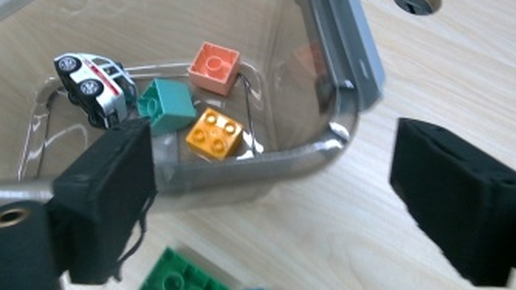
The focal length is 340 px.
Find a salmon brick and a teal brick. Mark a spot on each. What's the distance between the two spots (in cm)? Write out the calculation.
Salmon brick: pixel (214, 69), depth: about 26.6 cm
Teal brick: pixel (166, 106), depth: about 24.6 cm
Difference in the image plane: about 4.5 cm
Depth difference = 26.6 - 24.6 = 2.0 cm
Total distance = sqrt(difference in the image plane^2 + depth difference^2) = sqrt(4.5^2 + 2.0^2) = 4.9 cm
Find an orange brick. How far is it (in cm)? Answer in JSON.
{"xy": [214, 134], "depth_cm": 24.5}
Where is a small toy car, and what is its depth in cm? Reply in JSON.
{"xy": [92, 86], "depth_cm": 23.6}
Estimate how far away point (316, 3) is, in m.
0.16
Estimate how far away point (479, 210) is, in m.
0.07
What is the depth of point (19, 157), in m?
0.26
